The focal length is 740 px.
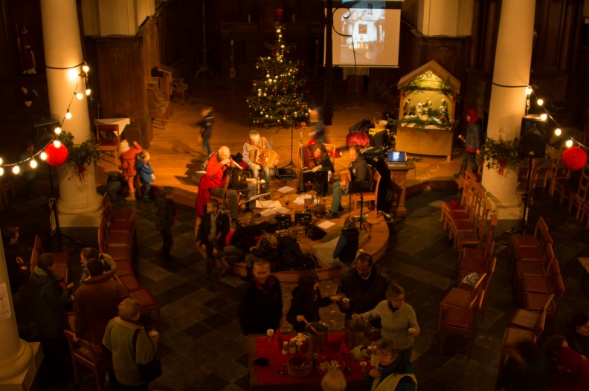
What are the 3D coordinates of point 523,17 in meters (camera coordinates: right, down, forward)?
(3.28, -2.54, 10.53)

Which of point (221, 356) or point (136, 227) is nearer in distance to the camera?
point (221, 356)

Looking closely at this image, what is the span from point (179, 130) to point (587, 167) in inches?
335

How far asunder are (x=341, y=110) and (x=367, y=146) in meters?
5.26

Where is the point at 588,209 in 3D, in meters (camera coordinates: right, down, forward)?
(4.64, 0.23, 11.63)

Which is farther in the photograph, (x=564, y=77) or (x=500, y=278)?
(x=564, y=77)

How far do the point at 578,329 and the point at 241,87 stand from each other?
14.3 metres

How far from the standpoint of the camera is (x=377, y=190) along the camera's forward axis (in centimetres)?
1145

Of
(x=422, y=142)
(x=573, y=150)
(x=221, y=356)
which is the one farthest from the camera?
(x=422, y=142)

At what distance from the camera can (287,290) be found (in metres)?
9.77

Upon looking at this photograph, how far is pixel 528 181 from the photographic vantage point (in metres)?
10.5

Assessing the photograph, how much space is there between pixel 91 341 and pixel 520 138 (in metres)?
6.77

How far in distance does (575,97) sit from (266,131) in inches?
263

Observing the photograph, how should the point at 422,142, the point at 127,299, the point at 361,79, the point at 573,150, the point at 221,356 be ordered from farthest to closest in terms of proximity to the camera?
the point at 361,79
the point at 422,142
the point at 573,150
the point at 221,356
the point at 127,299

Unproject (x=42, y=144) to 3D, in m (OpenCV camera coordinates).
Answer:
(-3.40, -0.69, 9.92)

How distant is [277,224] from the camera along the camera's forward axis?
428 inches

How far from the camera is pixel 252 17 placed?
20859mm

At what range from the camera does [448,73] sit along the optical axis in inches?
571

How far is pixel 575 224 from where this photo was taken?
1190 cm

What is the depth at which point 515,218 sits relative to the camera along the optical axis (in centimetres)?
1120

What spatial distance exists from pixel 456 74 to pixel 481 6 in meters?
1.44

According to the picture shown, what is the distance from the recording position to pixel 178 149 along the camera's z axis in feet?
49.6

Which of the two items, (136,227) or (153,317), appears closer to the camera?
(153,317)
